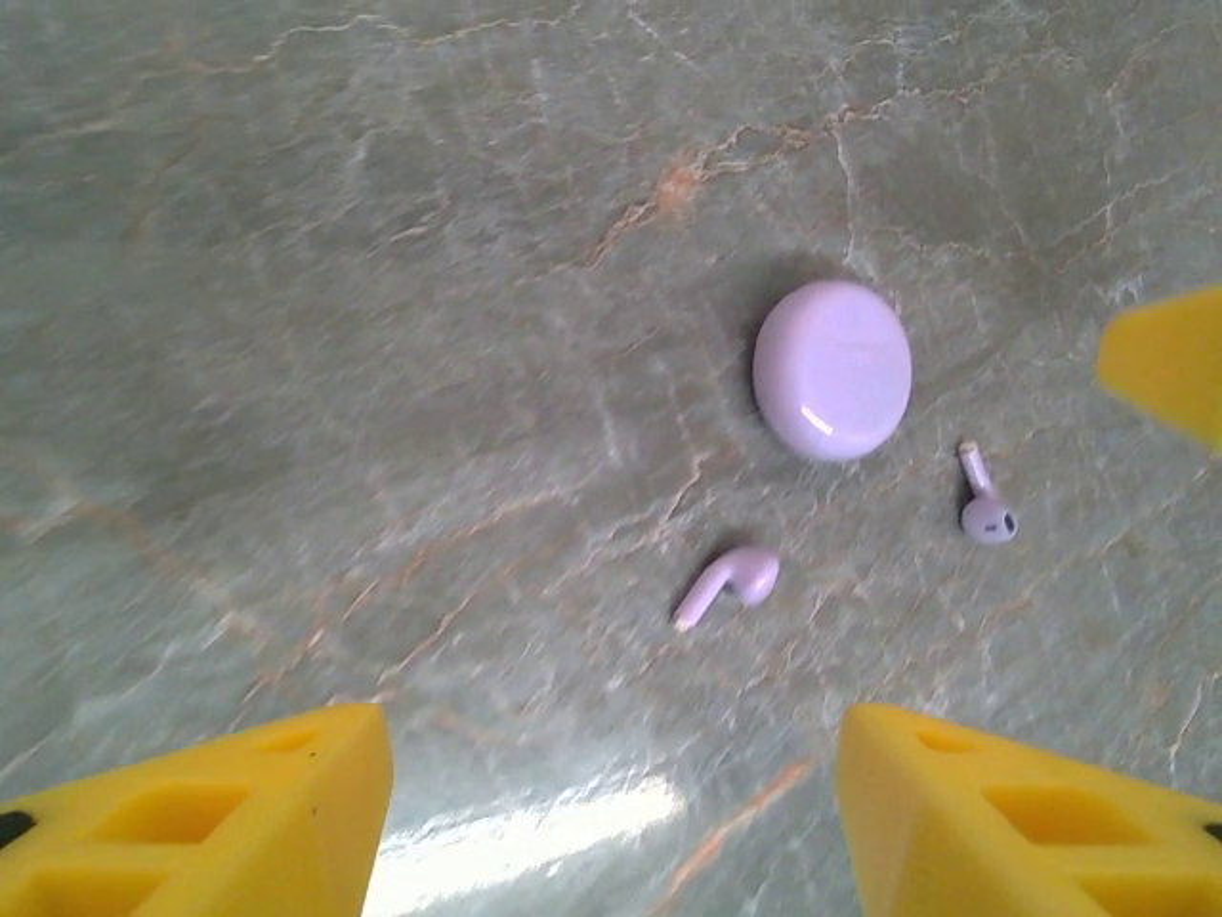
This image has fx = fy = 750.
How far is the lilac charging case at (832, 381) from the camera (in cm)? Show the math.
Actual span ≈ 4.8 cm
Endpoints: (832, 281), (832, 461)
Span in the image = 461 - 281 = 180 px
Depth = focal length * actual span / span in the image = 750 * 4.8 / 180 = 20.0 cm
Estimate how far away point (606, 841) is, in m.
0.190
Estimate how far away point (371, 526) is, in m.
0.164
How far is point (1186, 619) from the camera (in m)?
0.313
